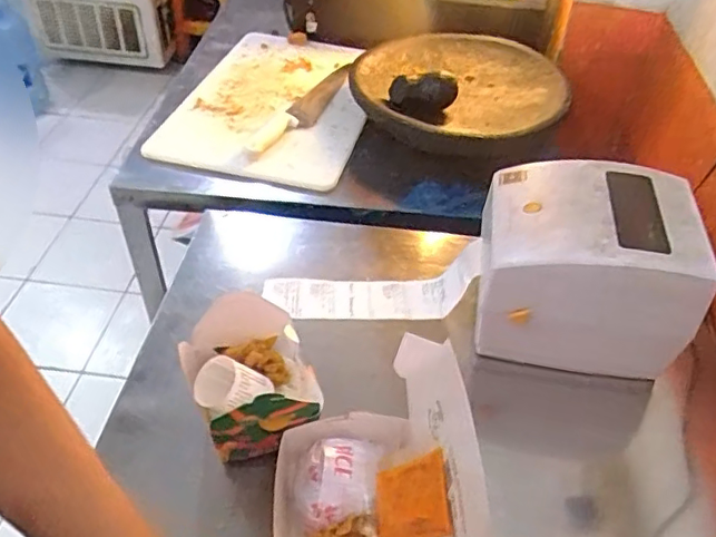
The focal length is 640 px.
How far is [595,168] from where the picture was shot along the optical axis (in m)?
0.69

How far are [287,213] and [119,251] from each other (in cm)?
142.0

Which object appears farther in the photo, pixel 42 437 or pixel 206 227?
pixel 206 227

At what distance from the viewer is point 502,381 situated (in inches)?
28.81

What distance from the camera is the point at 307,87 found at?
1153mm

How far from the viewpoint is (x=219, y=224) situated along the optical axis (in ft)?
2.87

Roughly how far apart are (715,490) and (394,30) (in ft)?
3.49

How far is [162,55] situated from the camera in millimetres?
2622

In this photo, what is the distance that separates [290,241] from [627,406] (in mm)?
462

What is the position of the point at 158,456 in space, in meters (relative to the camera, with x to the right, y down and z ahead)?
(-0.190, 0.179, 0.619)

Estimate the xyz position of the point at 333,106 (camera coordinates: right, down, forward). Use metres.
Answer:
(-0.041, -0.272, 1.081)

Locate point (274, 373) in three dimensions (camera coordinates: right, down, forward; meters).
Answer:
(-0.079, 0.100, 0.614)

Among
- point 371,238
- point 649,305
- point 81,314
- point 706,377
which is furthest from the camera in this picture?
point 81,314

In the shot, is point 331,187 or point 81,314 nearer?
point 331,187

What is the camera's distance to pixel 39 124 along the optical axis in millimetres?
2502

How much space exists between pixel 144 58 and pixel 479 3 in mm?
1865

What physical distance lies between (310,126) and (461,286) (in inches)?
15.50

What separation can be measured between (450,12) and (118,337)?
1.30 m

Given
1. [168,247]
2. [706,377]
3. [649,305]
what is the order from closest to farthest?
[649,305] → [706,377] → [168,247]

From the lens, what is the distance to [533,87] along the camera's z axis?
3.374 feet

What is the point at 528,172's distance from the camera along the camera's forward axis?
0.70m

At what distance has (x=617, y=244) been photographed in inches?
23.87

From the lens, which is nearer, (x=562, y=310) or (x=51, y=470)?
(x=51, y=470)
